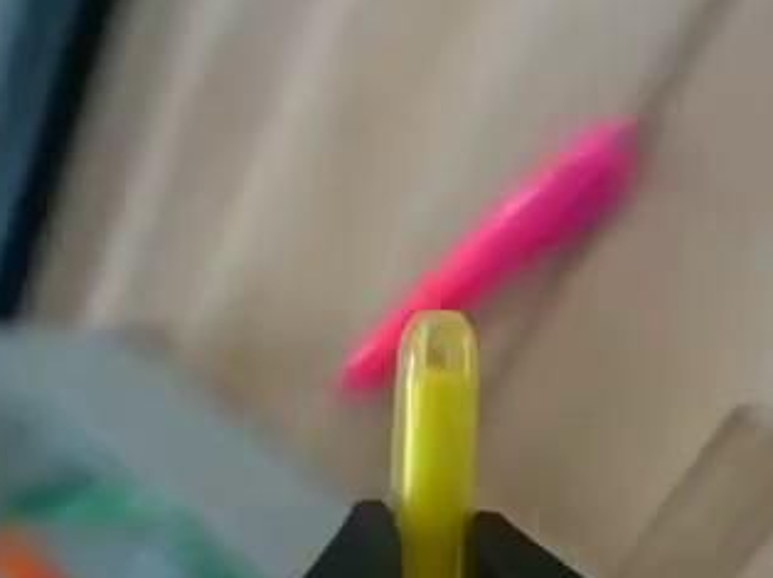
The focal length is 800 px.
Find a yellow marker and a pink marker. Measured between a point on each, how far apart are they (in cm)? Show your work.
Yellow marker: pixel (436, 375), depth ≈ 9.9 cm
Pink marker: pixel (577, 185), depth ≈ 15.9 cm
Gap across the image ≈ 5.2 cm
Depth gap = 15.9 - 9.9 = 6.0 cm
Straight-line distance = sqrt(gap across the image^2 + depth gap^2) = sqrt(5.2^2 + 6.0^2) = 7.9 cm
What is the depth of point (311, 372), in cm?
20.2
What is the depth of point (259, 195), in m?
0.20
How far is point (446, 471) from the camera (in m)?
0.10
